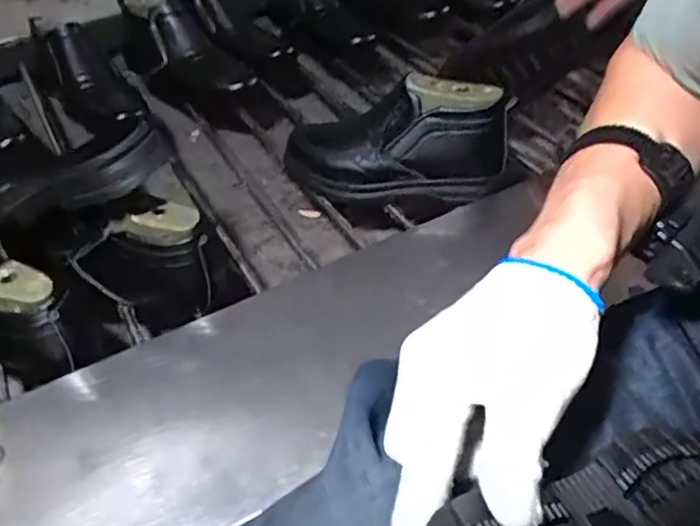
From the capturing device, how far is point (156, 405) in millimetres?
539

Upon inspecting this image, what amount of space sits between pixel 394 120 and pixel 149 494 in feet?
1.52

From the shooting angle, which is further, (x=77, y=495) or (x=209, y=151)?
(x=209, y=151)

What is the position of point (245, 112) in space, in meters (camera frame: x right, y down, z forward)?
(-0.172, -0.248, 1.028)

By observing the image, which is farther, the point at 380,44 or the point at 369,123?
the point at 380,44

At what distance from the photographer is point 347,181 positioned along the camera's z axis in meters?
0.74

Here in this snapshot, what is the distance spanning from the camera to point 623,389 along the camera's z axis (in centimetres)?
41.8

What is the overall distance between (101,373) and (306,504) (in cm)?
30.1

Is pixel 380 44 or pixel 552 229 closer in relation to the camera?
pixel 552 229

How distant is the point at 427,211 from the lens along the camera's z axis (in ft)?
2.51

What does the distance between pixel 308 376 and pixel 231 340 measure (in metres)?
0.08

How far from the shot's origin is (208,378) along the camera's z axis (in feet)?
1.84

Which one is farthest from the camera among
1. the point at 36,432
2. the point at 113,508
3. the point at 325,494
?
the point at 36,432

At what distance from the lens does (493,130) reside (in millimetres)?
694

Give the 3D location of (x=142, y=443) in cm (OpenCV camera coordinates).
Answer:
(-17.0, 14.8, 51.5)

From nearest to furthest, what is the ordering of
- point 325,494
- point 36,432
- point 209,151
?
point 325,494 < point 36,432 < point 209,151

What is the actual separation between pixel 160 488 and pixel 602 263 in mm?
365

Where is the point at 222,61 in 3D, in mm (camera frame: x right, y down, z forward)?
(-211, -334, 1037)

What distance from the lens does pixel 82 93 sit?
0.91 metres

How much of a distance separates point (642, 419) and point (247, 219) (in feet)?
2.20

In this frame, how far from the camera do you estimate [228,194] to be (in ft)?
3.16

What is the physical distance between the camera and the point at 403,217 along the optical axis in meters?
0.77

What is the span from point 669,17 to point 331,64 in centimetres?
70.8
